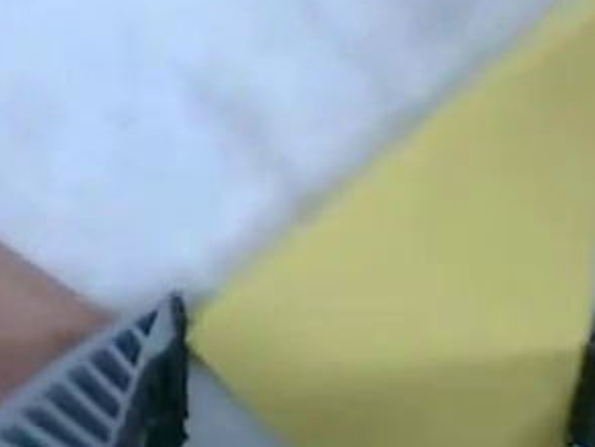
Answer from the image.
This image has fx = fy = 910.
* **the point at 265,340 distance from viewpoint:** 11.0 cm
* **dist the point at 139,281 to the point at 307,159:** 2.6 cm
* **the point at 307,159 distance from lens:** 10.8 cm
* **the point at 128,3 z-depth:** 10.0 cm
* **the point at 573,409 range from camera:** 11.6 cm
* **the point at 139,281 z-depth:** 11.4 cm
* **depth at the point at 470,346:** 11.2 cm
